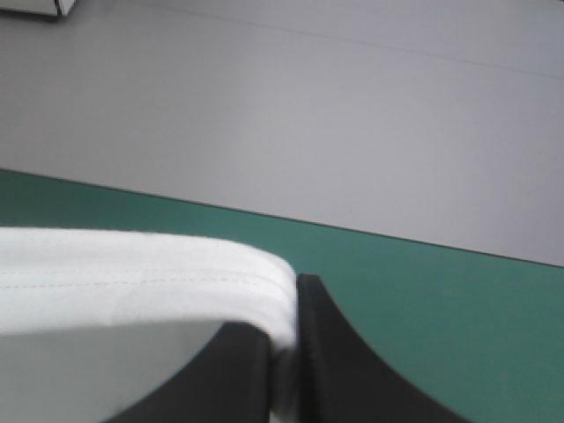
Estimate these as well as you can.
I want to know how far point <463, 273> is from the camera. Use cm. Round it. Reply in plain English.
The z-distance from the camera to point <463, 273> is 40 cm.
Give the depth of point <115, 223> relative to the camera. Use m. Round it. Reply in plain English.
The range from the camera to point <115, 223> is 0.39 m.
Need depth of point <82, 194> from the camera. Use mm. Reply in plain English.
Along the camera's viewing axis, point <82, 194> is 402 mm out.
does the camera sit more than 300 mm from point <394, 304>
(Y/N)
Y.
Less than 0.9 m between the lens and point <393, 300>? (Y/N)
Y.
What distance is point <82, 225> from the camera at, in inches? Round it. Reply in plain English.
Looking through the camera, point <82, 225> is about 15 in away.
